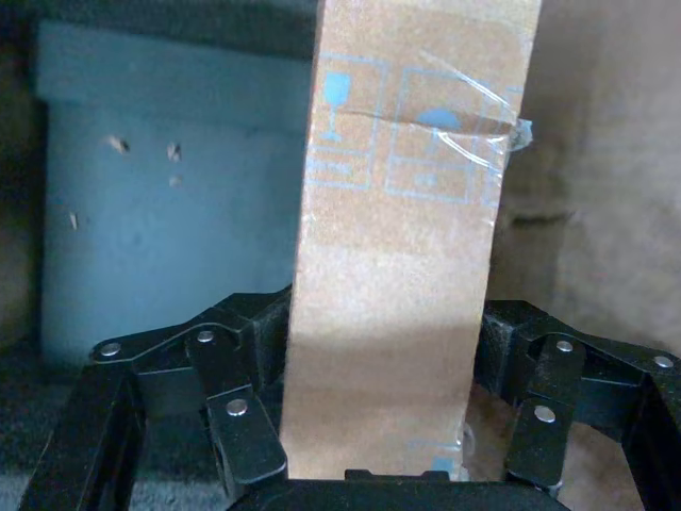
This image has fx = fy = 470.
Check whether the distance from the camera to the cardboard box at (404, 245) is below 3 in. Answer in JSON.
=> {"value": false}
